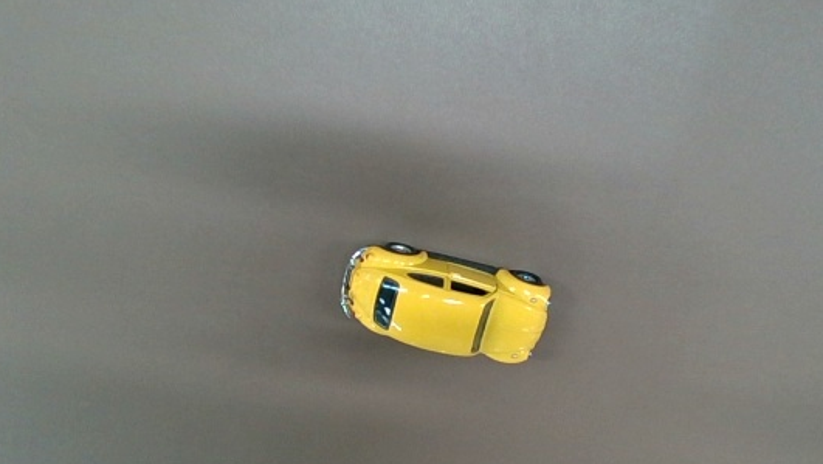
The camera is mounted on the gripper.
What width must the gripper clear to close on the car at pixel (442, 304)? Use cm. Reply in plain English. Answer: Side to side, the width of the car at pixel (442, 304) is about 4.8 centimetres.
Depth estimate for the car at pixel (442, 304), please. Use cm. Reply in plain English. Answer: Looking through the camera, the car at pixel (442, 304) is about 28.7 centimetres away.
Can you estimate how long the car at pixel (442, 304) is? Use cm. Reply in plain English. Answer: The real-world length of the car at pixel (442, 304) comes to approximately 10.4 centimetres.
